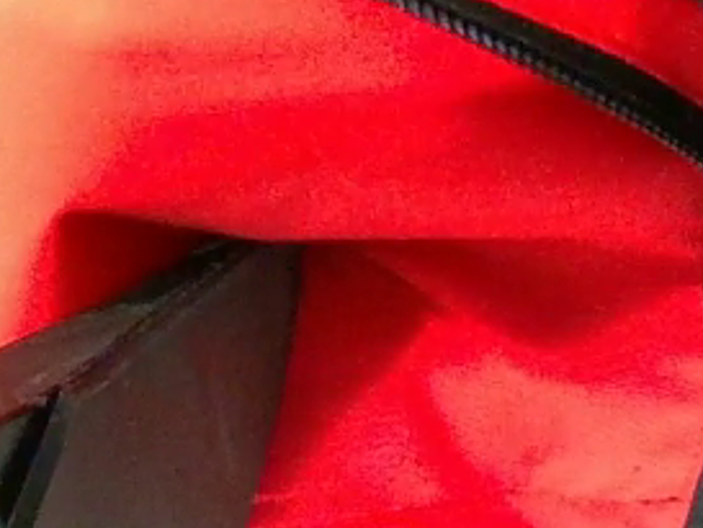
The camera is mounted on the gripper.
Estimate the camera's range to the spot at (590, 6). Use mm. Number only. 118
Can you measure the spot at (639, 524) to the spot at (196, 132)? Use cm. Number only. 9.4
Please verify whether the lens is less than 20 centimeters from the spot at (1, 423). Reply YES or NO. YES
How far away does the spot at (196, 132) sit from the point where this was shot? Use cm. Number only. 12.7
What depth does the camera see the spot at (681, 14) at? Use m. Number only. 0.120
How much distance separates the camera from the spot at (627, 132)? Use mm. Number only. 131
